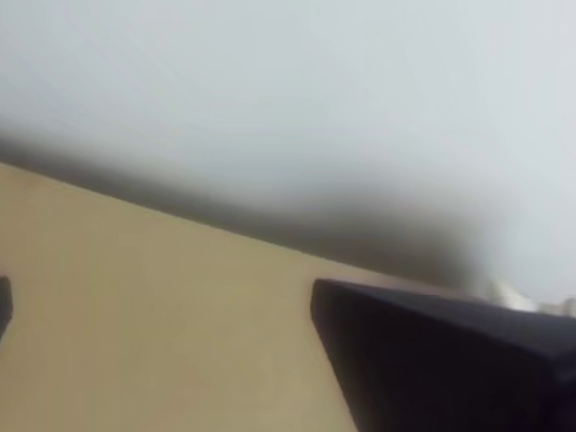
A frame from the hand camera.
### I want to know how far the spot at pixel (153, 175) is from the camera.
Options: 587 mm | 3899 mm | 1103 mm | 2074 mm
587 mm

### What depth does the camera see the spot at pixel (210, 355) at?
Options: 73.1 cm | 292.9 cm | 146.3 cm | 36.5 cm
36.5 cm

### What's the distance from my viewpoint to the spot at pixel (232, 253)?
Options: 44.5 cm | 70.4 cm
44.5 cm

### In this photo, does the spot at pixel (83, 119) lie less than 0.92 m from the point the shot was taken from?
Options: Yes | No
Yes

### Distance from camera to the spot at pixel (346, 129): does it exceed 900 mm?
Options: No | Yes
No

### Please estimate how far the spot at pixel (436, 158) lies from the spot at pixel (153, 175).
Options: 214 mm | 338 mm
338 mm

